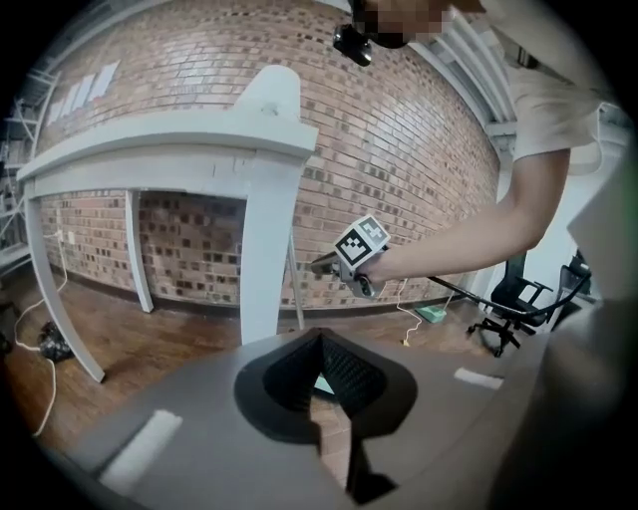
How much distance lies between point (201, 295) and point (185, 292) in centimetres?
10.0

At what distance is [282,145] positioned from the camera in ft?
0.407

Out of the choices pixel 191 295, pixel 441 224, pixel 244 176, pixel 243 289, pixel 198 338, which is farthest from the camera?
pixel 441 224

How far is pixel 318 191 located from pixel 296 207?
139mm

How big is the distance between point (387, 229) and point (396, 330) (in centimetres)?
73.8

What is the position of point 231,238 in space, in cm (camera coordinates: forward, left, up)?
(68.0, 42.5, 7.7)

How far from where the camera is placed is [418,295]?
127.3 cm

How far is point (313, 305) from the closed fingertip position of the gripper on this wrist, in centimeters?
87.2

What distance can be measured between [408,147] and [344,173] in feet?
1.744

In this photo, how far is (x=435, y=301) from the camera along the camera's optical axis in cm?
140.8

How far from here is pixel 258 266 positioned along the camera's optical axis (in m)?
0.172

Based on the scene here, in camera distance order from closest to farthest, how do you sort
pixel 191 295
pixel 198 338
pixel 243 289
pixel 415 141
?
pixel 243 289 → pixel 198 338 → pixel 191 295 → pixel 415 141

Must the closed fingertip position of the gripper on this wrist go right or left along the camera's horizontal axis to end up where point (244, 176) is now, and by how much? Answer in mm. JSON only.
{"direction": "left", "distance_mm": 85}

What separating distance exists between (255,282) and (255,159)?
0.140 meters

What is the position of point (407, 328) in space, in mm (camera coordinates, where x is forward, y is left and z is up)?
(1003, -695, -580)

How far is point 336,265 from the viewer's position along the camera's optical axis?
30.8 cm

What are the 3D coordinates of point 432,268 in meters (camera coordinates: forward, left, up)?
(0.203, -0.180, -0.023)

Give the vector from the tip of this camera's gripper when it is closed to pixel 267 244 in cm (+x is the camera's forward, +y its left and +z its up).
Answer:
(5.7, 6.6, 6.4)

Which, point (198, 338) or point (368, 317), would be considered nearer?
point (198, 338)

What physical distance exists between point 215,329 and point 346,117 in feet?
4.454

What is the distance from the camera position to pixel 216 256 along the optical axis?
683 mm

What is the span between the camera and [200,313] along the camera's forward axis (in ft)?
2.399

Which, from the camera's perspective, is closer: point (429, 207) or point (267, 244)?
point (267, 244)

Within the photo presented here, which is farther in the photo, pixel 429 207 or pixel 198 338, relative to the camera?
pixel 429 207

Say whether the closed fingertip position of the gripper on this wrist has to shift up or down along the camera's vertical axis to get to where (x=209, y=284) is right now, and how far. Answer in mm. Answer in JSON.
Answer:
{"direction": "down", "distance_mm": 113}

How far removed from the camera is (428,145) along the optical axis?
2.669ft

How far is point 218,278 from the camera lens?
0.717 metres
